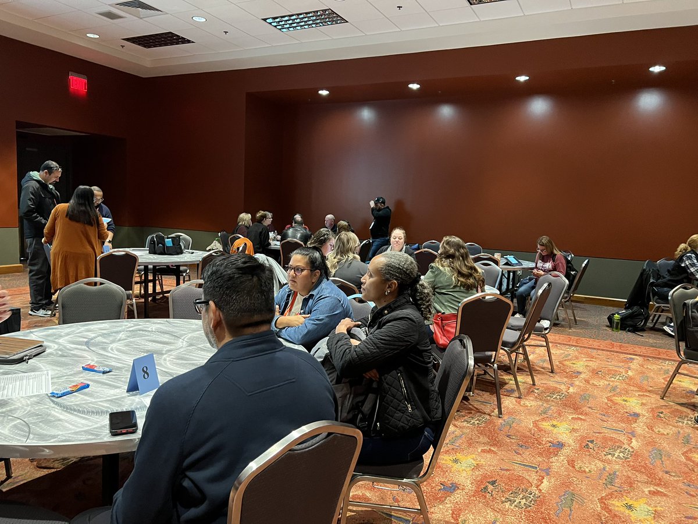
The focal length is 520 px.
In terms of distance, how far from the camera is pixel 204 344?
8.36ft

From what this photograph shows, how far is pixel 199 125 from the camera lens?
11555 millimetres

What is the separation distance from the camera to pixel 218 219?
11.5 metres

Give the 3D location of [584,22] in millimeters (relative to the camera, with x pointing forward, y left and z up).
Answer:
(7953, -3617, 3670)

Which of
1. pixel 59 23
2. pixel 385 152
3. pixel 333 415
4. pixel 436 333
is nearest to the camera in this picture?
pixel 333 415

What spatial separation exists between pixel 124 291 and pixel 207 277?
2.25 m

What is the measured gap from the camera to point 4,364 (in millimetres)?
2131

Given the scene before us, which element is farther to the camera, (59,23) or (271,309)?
(59,23)

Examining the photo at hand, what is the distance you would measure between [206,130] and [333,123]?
2.80 meters

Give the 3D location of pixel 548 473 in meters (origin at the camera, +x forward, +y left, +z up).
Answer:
(3.03, -1.17, -1.23)

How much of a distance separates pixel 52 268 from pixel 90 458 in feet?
10.6

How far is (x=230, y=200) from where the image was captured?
11.3m

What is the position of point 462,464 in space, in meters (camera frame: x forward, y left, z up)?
(3.08, -0.67, -1.20)

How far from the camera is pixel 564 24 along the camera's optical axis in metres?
8.07

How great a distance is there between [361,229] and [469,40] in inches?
174

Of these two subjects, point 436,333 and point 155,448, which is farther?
point 436,333

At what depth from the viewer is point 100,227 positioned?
5.59m

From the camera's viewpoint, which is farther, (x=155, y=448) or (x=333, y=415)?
(x=333, y=415)

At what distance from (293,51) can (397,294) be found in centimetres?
911

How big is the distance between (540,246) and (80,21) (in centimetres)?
856

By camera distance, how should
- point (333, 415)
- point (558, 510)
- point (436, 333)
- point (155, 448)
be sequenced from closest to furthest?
point (155, 448), point (333, 415), point (558, 510), point (436, 333)

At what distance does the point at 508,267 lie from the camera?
697 cm

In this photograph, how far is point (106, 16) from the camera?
8703mm
